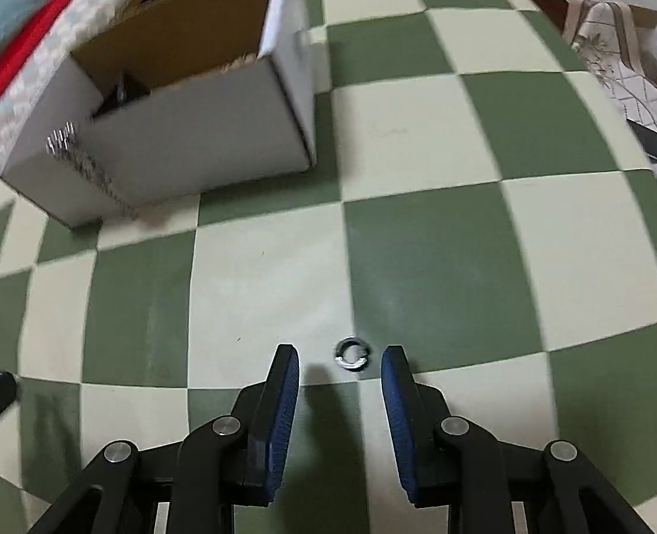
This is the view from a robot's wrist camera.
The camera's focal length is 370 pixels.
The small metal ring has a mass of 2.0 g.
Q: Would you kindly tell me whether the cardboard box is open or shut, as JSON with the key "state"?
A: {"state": "open"}
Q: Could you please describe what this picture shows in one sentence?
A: A black two-fingered gripper with blue pads is above a green and cream checkered surface, with a small metal ring near its fingertips and a cardboard box further back.
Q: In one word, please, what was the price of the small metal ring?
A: Unknown
Q: Depth to the patterned bag seen at (608, 39), please.
A: Somewhere near 417 mm.
Q: How far does the box seen at (200, 140) lie from the point of view of this shot?
A: 151 mm from the camera.
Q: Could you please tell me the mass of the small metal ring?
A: It is 2.0 g.
Q: Checking: how far is the point at (448, 86) from my camera right now?
A: Roughly 183 mm from the viewpoint.
